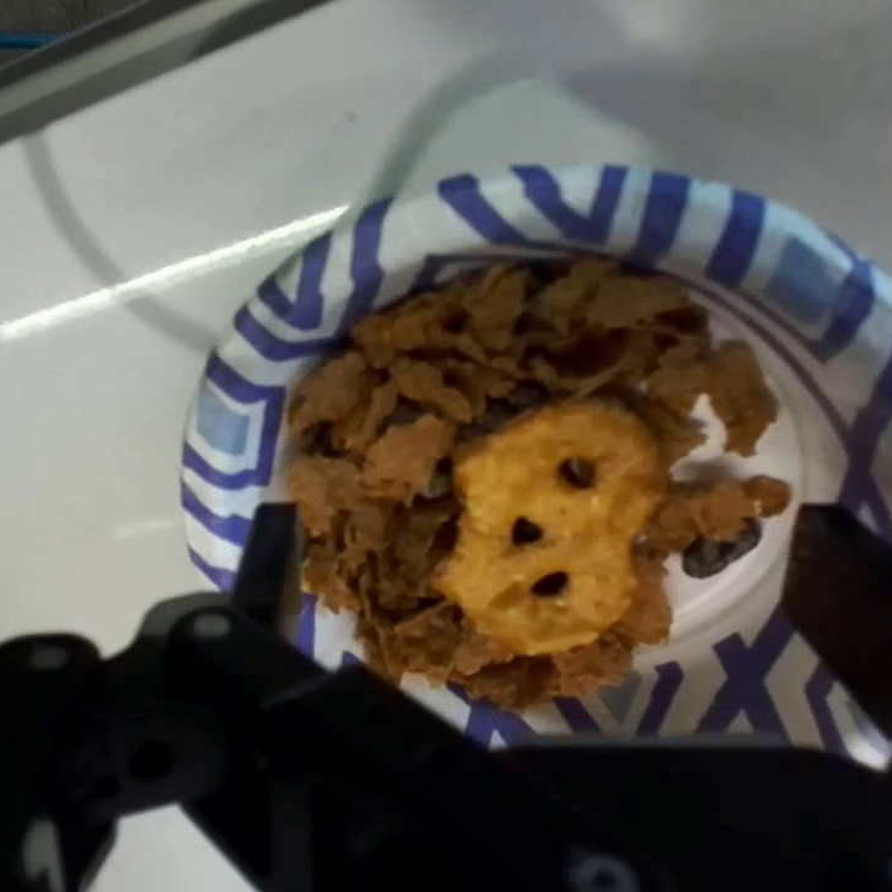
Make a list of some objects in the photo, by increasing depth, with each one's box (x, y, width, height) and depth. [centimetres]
brown cereal flake: [585, 276, 114, 54]; 16.3 cm
brown cereal flake: [538, 259, 80, 75]; 16.5 cm
brown cereal flake: [462, 266, 67, 87]; 16.7 cm
brown cereal flake: [351, 292, 109, 77]; 16.9 cm
brown cereal flake: [287, 351, 87, 81]; 17.5 cm
brown cereal flake: [389, 359, 85, 65]; 17.5 cm
brown cereal flake: [706, 341, 73, 115]; 17.8 cm
brown cereal flake: [331, 380, 68, 76]; 18.0 cm
brown cereal flake: [361, 414, 94, 87]; 18.3 cm
brown cereal flake: [742, 476, 50, 42]; 18.7 cm
dark raisin: [558, 458, 38, 31]; 18.8 cm
dark raisin: [681, 518, 81, 61]; 19.4 cm

